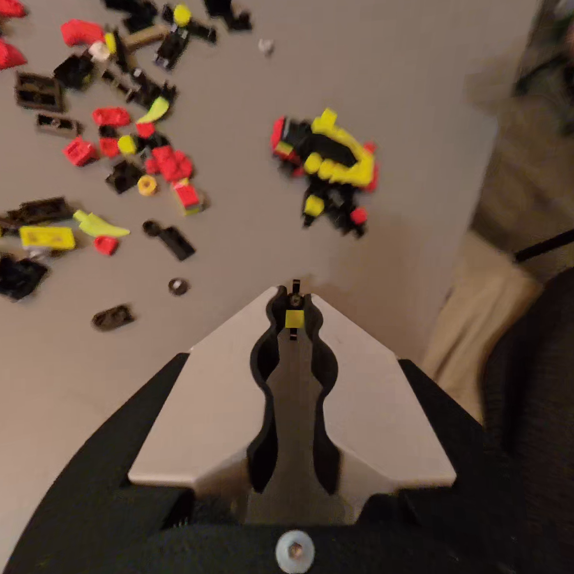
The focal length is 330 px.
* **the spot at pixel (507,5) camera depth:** 35.2 cm
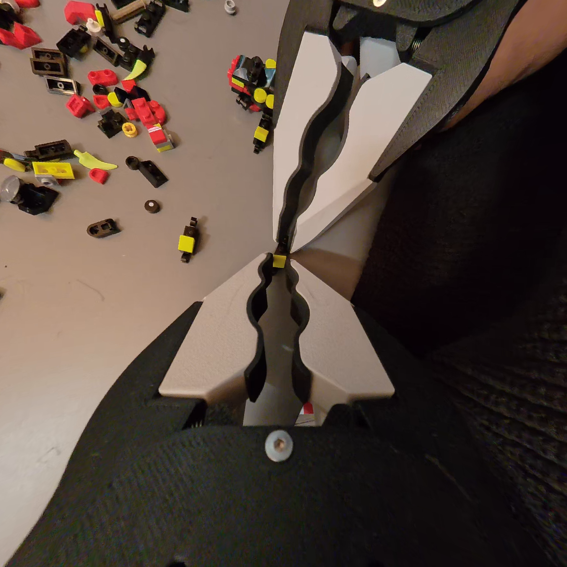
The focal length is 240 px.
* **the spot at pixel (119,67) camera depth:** 15.5 cm
